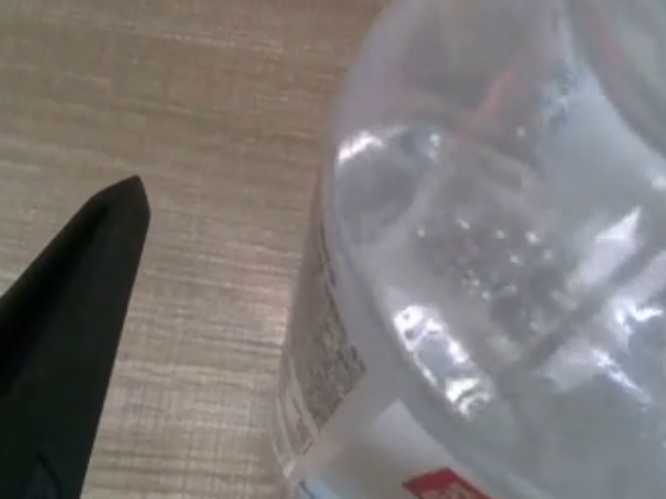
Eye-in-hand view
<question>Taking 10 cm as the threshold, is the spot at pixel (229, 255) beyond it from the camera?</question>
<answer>Yep.</answer>
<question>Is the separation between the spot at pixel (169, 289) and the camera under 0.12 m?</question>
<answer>Nope.</answer>
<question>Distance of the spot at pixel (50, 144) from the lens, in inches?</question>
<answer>Roughly 8.7 in.</answer>
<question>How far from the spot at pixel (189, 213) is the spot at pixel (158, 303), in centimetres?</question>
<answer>Estimated: 3.2 cm.</answer>
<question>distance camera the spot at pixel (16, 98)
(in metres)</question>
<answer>0.225 m or so.</answer>
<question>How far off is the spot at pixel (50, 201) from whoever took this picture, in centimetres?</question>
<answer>Close to 21.3 cm.</answer>
